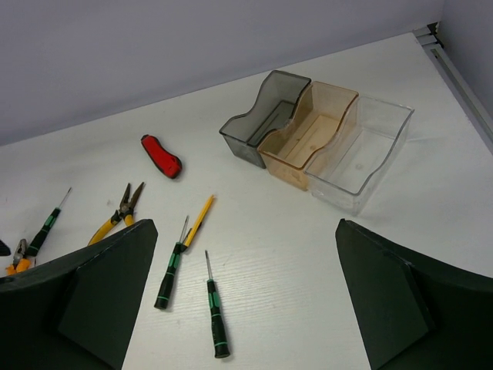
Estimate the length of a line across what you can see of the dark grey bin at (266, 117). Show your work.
True span ≈ 16.8 cm
Edge pixels: (237, 155), (284, 71)
Apparent span = sqrt((284 - 237)^2 + (155 - 71)^2) = 96 px
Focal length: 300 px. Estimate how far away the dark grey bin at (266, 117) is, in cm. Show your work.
Distance = focal length * true span / apparent span = 300 * 16.8 / 96 = 52.5 cm
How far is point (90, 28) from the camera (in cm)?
56.6
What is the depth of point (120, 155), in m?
0.631
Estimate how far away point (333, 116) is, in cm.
51.5
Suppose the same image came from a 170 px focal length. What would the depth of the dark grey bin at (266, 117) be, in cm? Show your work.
Distance = focal length * true span / apparent span = 170 * 16.8 / 96 = 29.8 cm
